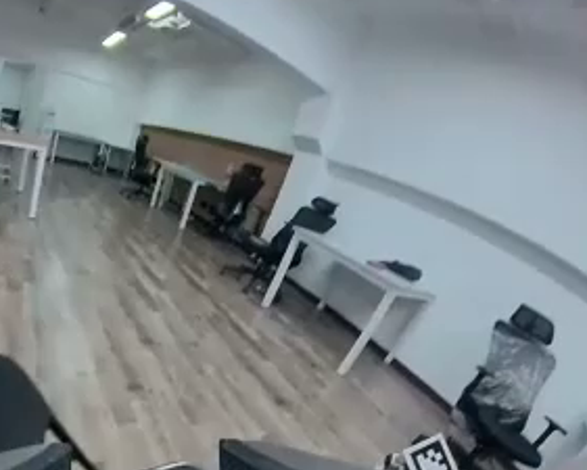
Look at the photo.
The depth of pixel (264,201) is 416 centimetres.
Along the camera's viewing axis, pixel (51,9) is 404 centimetres out.
The distance between the lens and pixel (38,287) is 135 centimetres.
